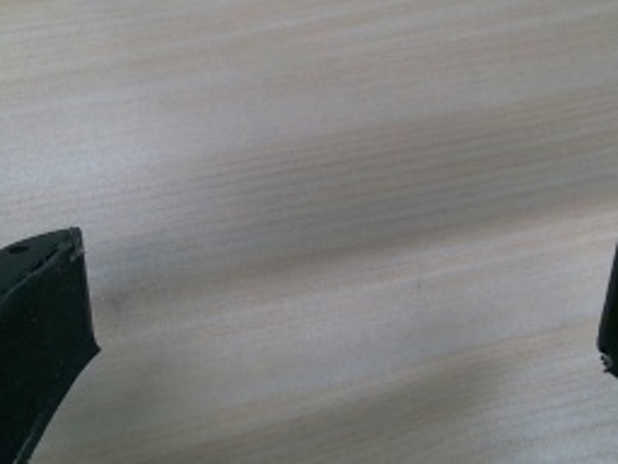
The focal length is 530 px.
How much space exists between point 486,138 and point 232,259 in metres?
0.075

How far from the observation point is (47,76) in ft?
0.448

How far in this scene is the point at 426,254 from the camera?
13.0cm

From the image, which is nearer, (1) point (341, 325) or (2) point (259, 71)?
(1) point (341, 325)

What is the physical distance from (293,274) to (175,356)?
33mm

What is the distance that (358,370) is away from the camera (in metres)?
0.120

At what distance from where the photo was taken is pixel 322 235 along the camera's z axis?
129mm

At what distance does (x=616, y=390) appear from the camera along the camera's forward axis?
0.123m

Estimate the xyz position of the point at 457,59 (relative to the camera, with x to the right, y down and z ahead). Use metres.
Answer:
(0.043, -0.050, 0.150)

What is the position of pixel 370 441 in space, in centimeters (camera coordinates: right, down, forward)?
(1.3, 4.5, 11.5)

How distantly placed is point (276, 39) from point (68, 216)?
0.241 ft

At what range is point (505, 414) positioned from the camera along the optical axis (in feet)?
0.391

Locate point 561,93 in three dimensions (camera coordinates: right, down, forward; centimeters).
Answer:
(7.2, -4.0, 14.9)

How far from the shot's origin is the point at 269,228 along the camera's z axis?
12.8cm

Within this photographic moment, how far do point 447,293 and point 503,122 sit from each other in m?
0.052

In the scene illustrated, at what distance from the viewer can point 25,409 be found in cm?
7.4

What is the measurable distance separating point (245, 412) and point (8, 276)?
2.37 inches

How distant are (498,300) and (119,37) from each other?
4.79 inches

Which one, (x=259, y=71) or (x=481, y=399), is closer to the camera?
(x=481, y=399)

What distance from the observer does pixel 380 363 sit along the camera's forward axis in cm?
12.0

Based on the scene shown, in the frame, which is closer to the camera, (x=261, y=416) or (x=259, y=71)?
(x=261, y=416)
